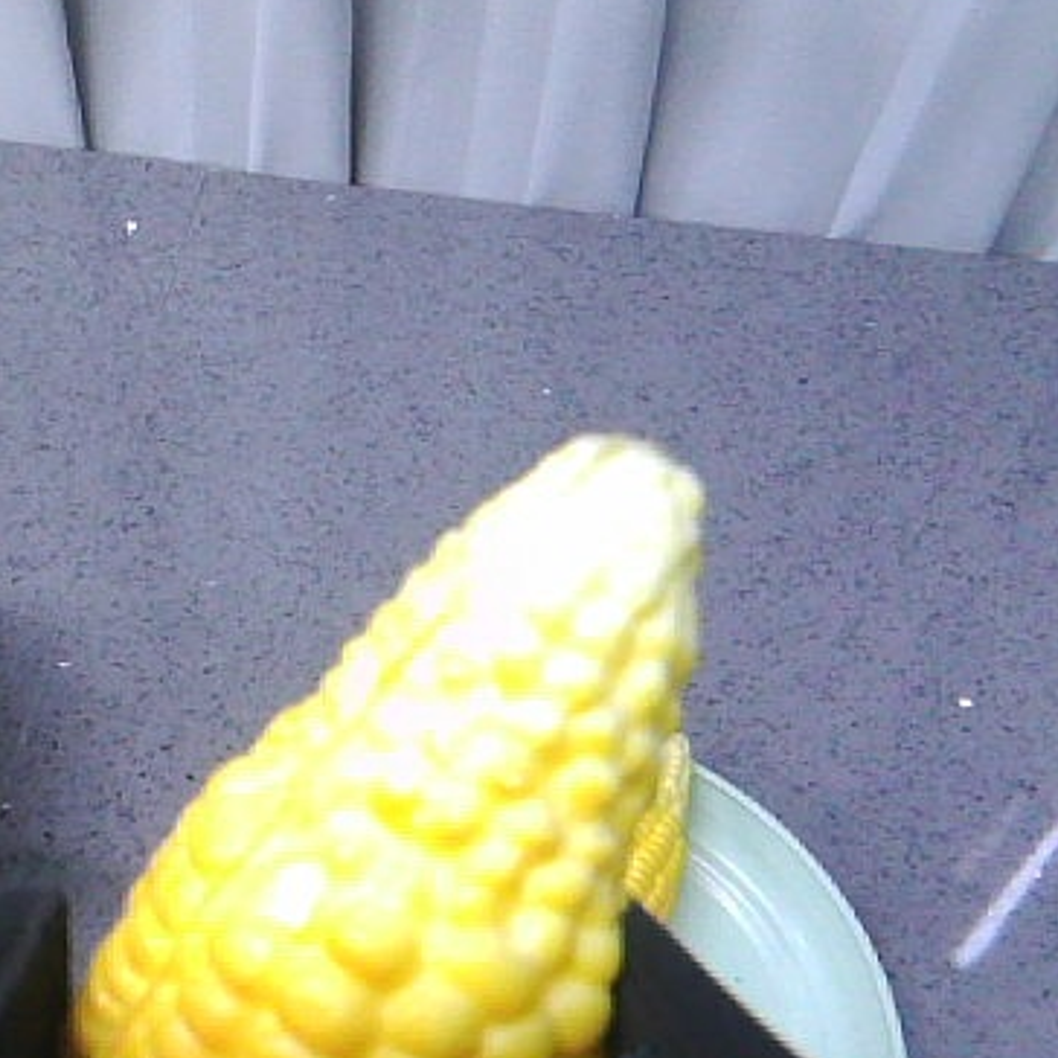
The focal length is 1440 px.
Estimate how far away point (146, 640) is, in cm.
50.7
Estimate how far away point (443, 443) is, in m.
0.561
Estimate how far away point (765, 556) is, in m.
0.529
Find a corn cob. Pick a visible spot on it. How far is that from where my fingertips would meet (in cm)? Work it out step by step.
Where the fingertips would meet: at (317, 1000), depth: about 12.0 cm
Corn cob: at (495, 655), depth: about 10.2 cm
Forward = object depth - fingertip depth = 10.2 - 12.0 = -1.8 cm
Right of the fingertips: about 1.3 cm
Down from the fingertips: about -2.9 cm
Total distance = sqrt(forward^2 + right^2 + down^2) = sqrt((-1.8)^2 + 1.3^2 + (-2.9)^2) = 3.7 cm
